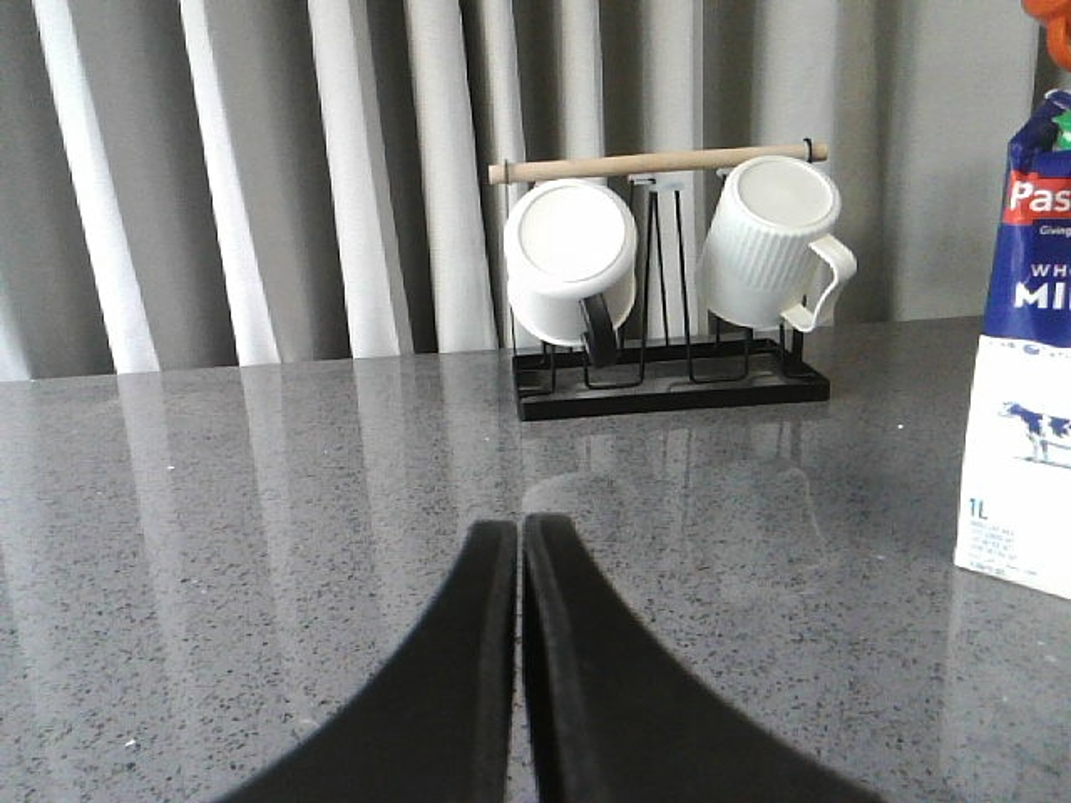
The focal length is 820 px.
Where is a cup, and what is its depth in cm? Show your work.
Location: (767, 246)
Edges: (766, 328), (799, 159)
Span in the image = √((799 - 766)² + (328 - 159)²) = 172 px
Actual span ≈ 12.0 cm
Distance = focal length × actual span / span in the image = 820 × 12.0 / 172 = 57.2 cm
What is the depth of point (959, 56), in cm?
73.6
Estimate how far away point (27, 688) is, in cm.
33.2
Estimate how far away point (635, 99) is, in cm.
75.2
